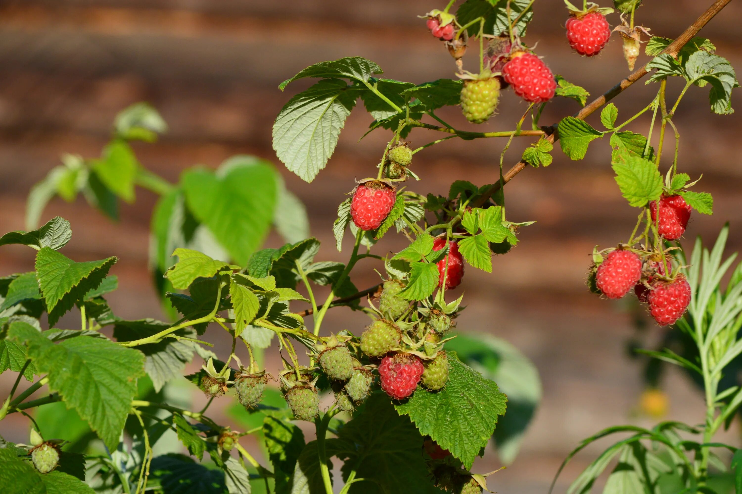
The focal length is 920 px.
lens-to-ripe red raspberry @ (530,77) distance - 0.338 m
lens-to-thorny stem @ (339,282) distance - 0.410 m
the spot at pixel (392,346) z-depth - 0.363 m
the unripe green raspberry @ (479,99) camera range - 0.340 m
closer: the green leaf @ (87,376) or the spot at pixel (718,345) - the green leaf @ (87,376)
